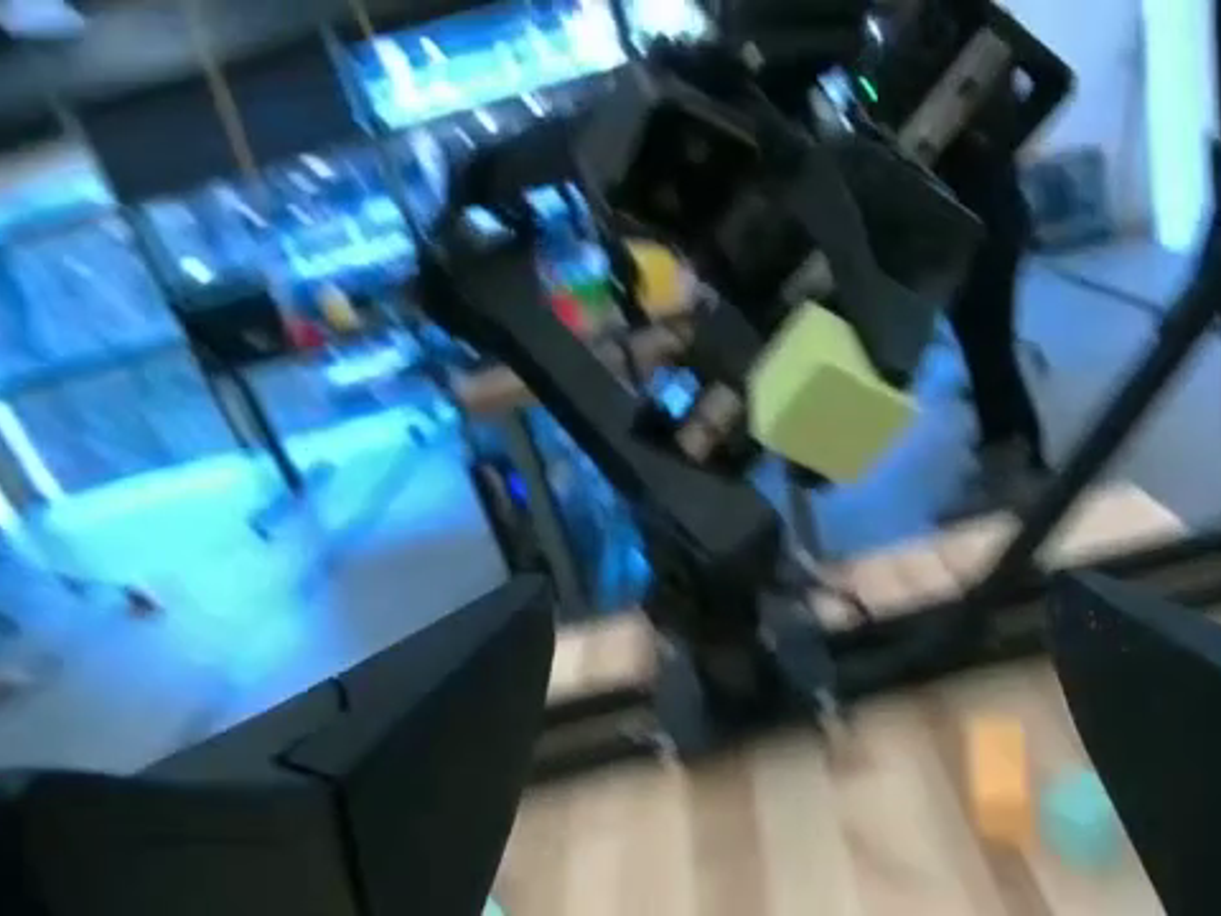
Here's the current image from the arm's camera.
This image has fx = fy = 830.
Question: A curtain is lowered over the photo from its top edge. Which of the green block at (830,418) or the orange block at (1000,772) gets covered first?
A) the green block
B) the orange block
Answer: A)

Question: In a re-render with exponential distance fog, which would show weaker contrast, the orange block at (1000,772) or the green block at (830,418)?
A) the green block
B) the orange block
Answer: B)

